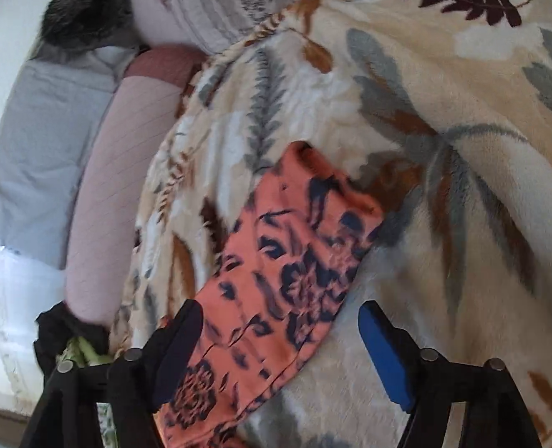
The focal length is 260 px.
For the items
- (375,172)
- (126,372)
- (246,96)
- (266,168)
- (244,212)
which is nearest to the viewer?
(126,372)

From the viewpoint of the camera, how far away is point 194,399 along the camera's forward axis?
0.195 m

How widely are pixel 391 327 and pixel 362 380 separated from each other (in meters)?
0.059

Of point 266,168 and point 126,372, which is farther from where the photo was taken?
point 266,168

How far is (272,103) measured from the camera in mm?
256

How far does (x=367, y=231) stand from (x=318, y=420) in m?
0.130

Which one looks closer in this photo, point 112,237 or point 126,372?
point 126,372

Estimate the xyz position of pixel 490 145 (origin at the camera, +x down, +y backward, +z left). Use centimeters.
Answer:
(-3.1, -7.0, -8.3)

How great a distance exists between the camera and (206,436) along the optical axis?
0.155m

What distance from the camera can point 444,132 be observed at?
91 millimetres

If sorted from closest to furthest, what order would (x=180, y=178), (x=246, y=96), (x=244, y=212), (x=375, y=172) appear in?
1. (x=375, y=172)
2. (x=244, y=212)
3. (x=246, y=96)
4. (x=180, y=178)

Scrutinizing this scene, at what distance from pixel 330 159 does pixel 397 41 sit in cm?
9.7

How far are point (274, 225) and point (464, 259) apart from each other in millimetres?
119

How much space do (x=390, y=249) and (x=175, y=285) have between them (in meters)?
0.302

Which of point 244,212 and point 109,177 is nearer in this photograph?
point 244,212

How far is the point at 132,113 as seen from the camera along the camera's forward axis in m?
0.452

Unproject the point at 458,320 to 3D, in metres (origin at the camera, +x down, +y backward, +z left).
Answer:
(0.043, -0.088, -0.083)

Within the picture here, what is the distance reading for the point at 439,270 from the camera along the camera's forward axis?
0.337 ft

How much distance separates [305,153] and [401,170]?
5.6 centimetres

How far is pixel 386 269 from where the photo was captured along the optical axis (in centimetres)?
12.6

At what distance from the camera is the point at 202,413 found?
0.583ft

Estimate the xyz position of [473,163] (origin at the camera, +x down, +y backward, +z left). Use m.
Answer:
(-0.026, -0.081, -0.082)

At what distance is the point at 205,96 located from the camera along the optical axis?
16.55 inches
